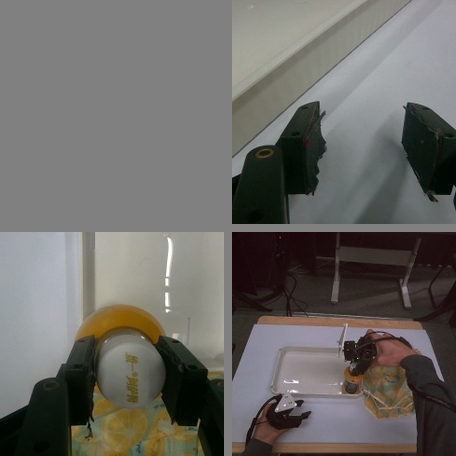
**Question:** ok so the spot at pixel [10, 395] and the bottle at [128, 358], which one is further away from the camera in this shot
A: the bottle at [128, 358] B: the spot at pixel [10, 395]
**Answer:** B

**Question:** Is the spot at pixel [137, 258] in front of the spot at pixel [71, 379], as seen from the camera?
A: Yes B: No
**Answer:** B

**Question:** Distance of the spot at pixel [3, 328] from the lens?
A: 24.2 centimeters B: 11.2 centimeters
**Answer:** A

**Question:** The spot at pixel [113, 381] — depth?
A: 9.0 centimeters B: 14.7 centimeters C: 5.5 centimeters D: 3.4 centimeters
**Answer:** A

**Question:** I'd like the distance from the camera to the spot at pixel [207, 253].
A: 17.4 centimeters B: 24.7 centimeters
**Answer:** B

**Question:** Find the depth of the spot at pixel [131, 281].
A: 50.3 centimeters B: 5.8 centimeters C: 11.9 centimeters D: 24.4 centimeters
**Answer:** D

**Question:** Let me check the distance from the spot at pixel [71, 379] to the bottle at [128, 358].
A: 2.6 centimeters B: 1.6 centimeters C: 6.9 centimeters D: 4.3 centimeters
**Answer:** A

